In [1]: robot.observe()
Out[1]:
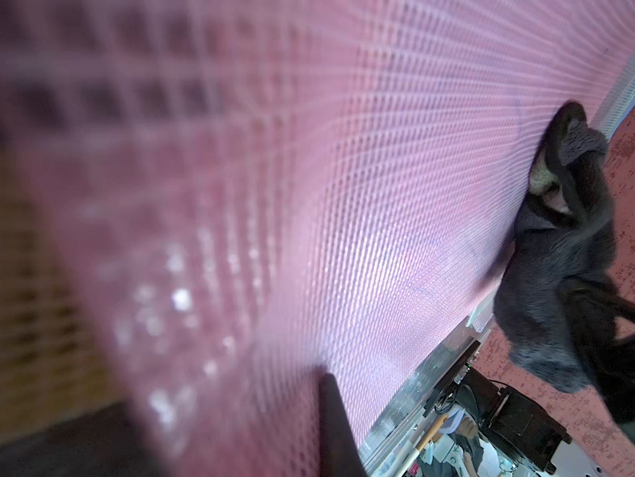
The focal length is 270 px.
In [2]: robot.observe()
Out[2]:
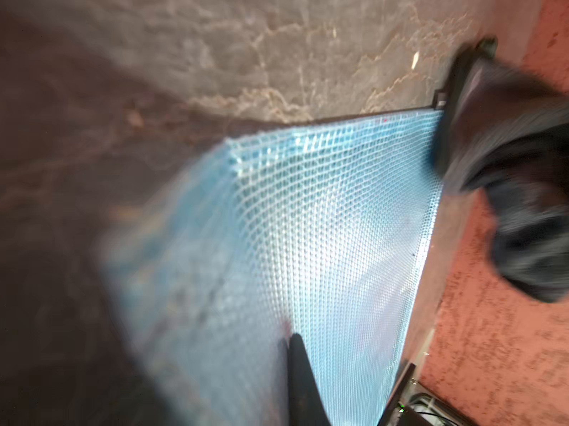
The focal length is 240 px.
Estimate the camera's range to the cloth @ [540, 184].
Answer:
17.9 centimeters
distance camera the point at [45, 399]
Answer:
4.4 centimeters
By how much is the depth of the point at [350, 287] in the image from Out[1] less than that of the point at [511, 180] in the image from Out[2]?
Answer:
10.1 centimeters
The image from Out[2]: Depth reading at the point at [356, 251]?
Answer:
12.2 centimeters
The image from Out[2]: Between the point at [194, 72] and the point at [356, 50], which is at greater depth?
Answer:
the point at [356, 50]
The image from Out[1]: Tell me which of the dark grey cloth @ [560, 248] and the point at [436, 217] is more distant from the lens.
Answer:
the dark grey cloth @ [560, 248]
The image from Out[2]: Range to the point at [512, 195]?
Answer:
18.6 centimeters
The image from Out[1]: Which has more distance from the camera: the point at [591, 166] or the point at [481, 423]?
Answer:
the point at [481, 423]
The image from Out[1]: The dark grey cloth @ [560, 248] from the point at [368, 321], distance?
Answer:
18.5 centimeters
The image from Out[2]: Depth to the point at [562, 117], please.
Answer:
16.5 centimeters
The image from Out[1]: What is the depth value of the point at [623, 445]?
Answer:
56.0 centimeters
